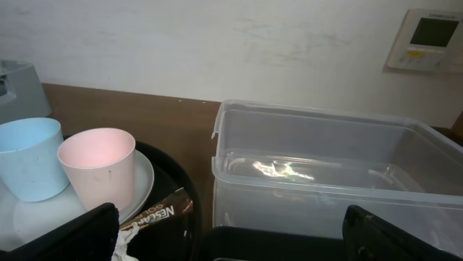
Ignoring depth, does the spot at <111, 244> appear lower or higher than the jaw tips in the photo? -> lower
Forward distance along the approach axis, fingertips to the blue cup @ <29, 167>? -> 14.2 cm
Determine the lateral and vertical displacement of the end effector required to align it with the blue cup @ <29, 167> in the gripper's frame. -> 22.1 cm left, 7.2 cm down
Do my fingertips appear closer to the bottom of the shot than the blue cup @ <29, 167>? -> yes
